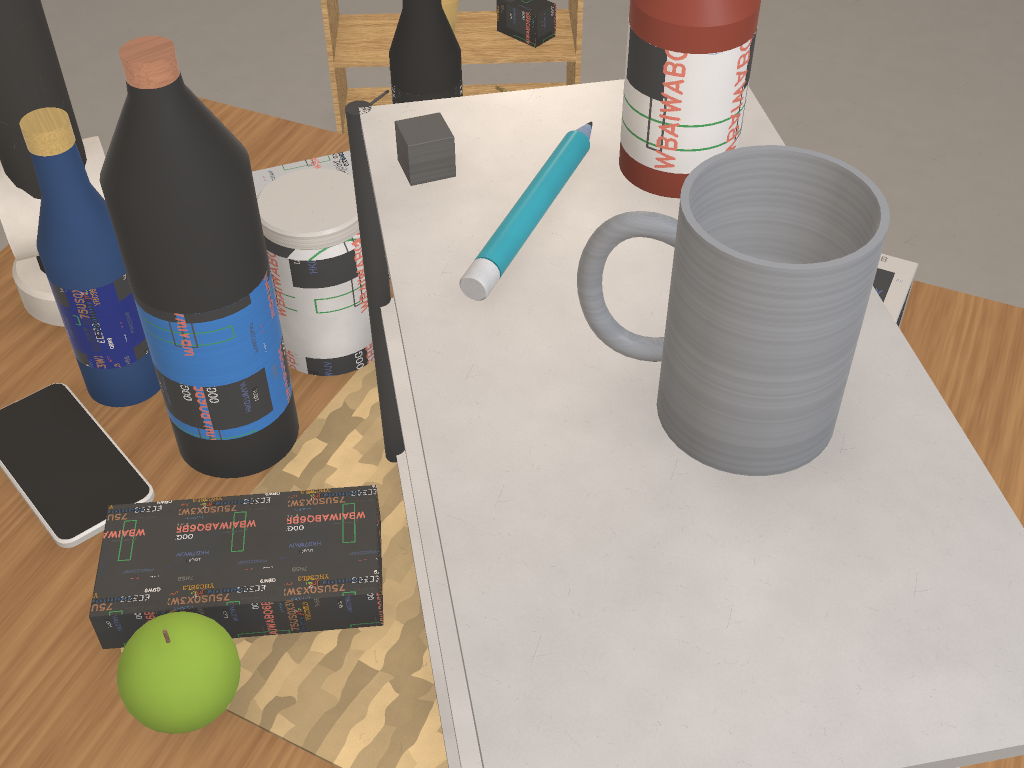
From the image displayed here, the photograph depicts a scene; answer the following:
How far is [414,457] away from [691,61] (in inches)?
10.28

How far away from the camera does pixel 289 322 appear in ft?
2.927

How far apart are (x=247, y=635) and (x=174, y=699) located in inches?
3.55

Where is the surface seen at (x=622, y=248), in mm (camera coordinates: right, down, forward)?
(53, -65, 582)

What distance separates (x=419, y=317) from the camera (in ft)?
1.796

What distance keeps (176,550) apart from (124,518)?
0.047 metres

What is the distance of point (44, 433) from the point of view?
0.882 meters

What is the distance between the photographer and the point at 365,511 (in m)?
0.790

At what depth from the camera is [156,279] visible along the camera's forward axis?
2.403ft

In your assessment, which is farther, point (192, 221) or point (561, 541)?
point (192, 221)

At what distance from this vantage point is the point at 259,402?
2.694 feet

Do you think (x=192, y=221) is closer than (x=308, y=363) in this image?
Yes

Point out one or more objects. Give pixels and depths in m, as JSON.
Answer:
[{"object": "marker", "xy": [525, 215], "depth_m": 0.578}, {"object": "box", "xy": [243, 563], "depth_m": 0.761}]

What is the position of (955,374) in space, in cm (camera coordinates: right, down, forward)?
(34.1, -0.7, 93.4)

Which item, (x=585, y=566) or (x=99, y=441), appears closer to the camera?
(x=585, y=566)

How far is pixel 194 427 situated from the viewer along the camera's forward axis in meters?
0.826

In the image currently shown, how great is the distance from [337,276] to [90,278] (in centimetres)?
16.6

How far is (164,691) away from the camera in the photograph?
67.7cm
